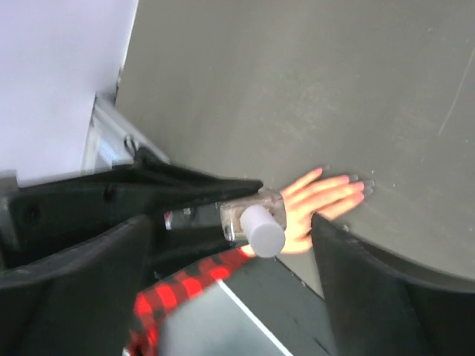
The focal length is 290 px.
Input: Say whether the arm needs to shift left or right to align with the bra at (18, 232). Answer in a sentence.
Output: I can't spot any bra.
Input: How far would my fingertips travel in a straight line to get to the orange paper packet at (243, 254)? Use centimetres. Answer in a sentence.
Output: The camera can't see the orange paper packet from here.
Input: Where in the image can you see a pale lilac cap?
Output: (263, 231)
Input: Lateral offset, tool tip to the nails at (369, 183)? Use centimetres. Answer in a sentence.
Output: Taken left-right from the claw, the nails at (369, 183) are located 16.7cm right.
